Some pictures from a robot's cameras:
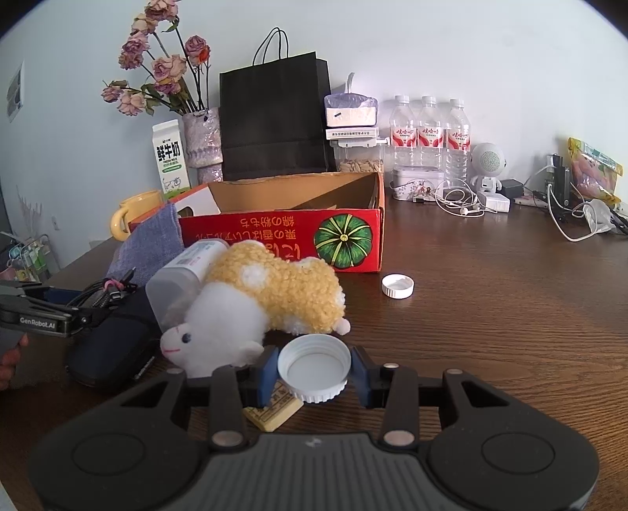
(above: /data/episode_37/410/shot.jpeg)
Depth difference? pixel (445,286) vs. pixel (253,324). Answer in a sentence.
The depth gap between pixel (253,324) and the farther pixel (445,286) is 9.9 cm.
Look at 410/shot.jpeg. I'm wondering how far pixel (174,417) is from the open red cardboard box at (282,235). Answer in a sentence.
The straight-line distance between the open red cardboard box at (282,235) and pixel (174,417) is 25.0 cm.
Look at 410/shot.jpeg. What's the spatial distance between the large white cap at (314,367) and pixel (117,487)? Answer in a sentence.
The straight-line distance between the large white cap at (314,367) and pixel (117,487) is 11.1 cm.
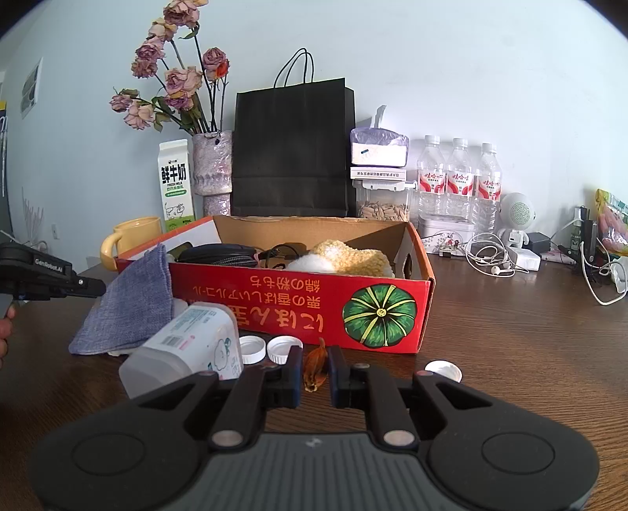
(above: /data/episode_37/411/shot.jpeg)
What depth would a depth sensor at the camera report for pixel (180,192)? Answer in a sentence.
The estimated depth of pixel (180,192) from the camera is 59.4 cm.
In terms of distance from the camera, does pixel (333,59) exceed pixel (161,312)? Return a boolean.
true
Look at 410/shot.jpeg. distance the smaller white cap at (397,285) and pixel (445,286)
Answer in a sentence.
The 3D distance between the smaller white cap at (397,285) and pixel (445,286) comes to 5.1 cm.
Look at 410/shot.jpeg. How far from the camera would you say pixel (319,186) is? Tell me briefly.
Pixel (319,186) has a depth from the camera of 48.6 cm.
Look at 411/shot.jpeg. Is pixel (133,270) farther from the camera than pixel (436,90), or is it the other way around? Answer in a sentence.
As for pixel (133,270) and pixel (436,90), the farther away is pixel (436,90).
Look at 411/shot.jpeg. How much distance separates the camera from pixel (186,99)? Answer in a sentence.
From the look of it, pixel (186,99) is 47.1 cm from the camera.
